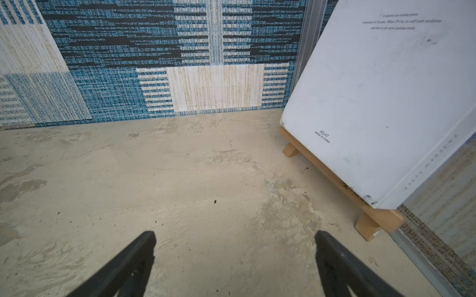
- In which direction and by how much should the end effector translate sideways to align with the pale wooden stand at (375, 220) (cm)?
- 14.8 cm right, roughly.
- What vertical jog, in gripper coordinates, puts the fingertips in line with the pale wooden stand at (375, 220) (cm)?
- It's 5.6 cm down in the gripper's frame.
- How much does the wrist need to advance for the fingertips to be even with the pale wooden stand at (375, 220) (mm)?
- Approx. 65 mm.
